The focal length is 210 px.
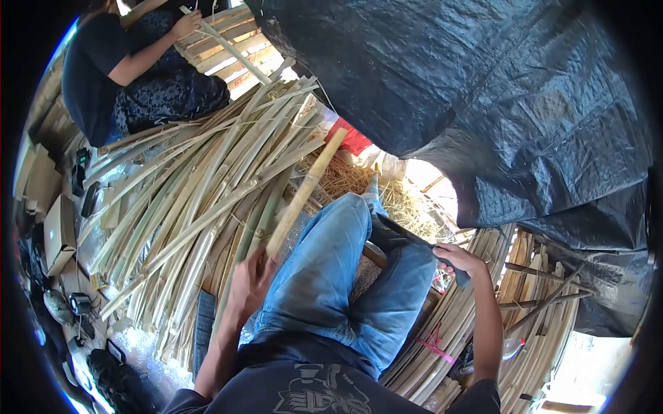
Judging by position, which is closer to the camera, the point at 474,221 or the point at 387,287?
the point at 387,287

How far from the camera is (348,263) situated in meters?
0.534

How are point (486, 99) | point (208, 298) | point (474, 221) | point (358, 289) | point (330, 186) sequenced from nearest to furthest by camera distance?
1. point (486, 99)
2. point (208, 298)
3. point (358, 289)
4. point (474, 221)
5. point (330, 186)

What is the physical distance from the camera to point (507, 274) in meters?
0.736

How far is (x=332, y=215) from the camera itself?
57.4cm

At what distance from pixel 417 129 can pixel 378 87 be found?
0.186 meters

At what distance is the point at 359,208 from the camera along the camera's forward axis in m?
0.591

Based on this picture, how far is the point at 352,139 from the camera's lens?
0.941m

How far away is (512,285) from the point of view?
67.2cm

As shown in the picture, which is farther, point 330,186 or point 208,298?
point 330,186

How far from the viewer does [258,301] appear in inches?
13.85

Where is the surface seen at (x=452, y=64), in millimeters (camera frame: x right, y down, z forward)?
(288, -374, 373)

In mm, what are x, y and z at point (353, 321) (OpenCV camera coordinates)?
(40, 269, 481)

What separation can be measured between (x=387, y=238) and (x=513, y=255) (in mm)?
697

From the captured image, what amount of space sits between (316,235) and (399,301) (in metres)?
0.283

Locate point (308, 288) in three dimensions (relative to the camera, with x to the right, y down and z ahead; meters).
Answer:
(-0.063, 0.166, 0.451)

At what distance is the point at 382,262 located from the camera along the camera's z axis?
661 mm

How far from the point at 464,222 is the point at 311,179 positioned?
26.63 inches

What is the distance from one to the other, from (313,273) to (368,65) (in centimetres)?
60.6

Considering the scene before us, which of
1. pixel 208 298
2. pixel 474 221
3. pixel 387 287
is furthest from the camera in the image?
pixel 474 221

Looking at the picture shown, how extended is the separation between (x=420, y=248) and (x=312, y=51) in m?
0.787

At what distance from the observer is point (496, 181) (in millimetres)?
607

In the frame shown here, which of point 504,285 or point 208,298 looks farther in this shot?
point 504,285
